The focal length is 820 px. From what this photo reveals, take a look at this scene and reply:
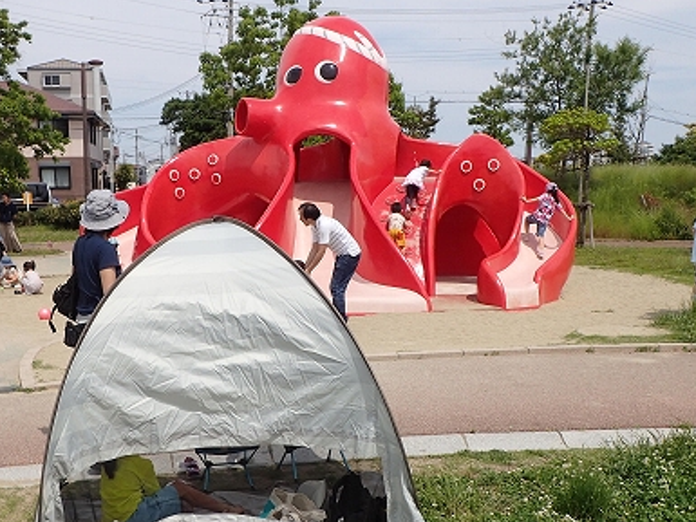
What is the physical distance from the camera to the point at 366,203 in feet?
46.6

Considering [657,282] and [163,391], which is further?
[657,282]

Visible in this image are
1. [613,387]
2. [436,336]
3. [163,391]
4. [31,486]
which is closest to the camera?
[163,391]

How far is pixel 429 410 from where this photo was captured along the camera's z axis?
304 inches

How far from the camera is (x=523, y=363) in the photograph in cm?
963

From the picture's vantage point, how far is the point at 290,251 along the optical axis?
1401cm

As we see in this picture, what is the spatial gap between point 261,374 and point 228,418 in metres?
0.34

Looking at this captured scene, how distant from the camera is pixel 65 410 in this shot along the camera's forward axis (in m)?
4.60

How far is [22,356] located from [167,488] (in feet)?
18.4

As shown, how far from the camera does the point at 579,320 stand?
12772 millimetres

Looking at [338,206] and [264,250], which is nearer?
[264,250]

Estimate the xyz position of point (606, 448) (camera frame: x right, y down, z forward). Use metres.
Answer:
(2.03, 1.48, 6.57)

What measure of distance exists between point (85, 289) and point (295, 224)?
28.4ft

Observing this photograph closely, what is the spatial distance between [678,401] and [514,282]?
6212 millimetres

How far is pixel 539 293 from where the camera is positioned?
14161 mm

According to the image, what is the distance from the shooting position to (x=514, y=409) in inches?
307

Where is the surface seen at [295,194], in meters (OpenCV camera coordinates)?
(-1.02, -1.28, 15.82)

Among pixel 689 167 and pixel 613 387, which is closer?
pixel 613 387

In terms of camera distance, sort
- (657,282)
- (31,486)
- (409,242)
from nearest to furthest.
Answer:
(31,486) → (409,242) → (657,282)

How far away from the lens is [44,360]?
9.58 m

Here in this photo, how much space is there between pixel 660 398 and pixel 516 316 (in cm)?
484

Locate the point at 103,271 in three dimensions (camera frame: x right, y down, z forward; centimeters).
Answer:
(-185, 8, 610)

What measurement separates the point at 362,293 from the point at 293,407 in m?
8.35
